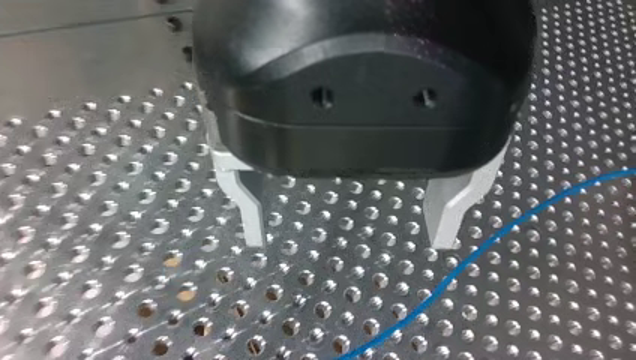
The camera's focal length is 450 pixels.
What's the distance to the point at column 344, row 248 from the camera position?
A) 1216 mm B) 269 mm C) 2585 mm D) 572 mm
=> B
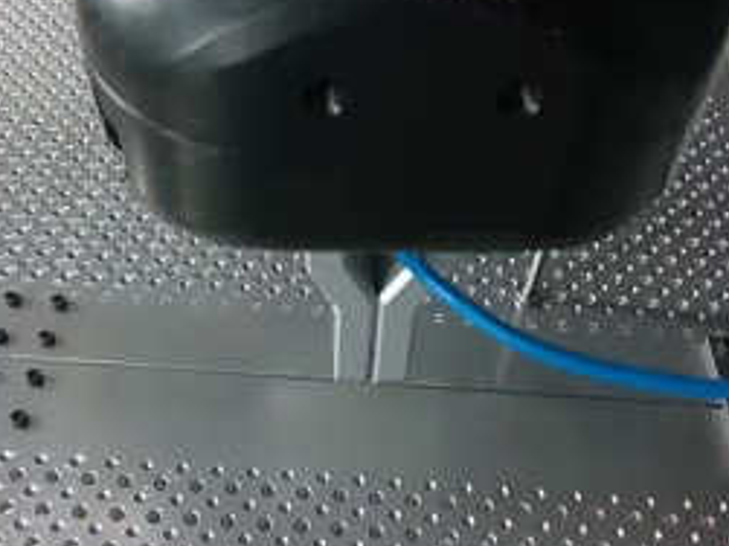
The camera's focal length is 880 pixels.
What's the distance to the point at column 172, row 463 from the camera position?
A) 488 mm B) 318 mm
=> A
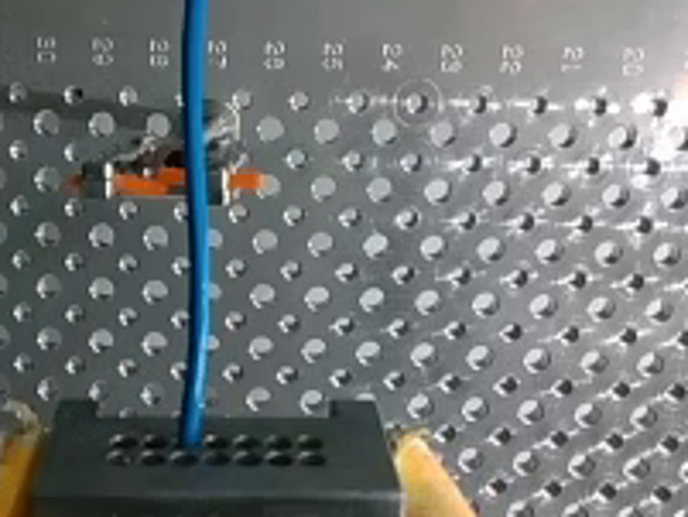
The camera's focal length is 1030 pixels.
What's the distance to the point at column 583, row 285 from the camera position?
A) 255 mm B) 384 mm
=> B
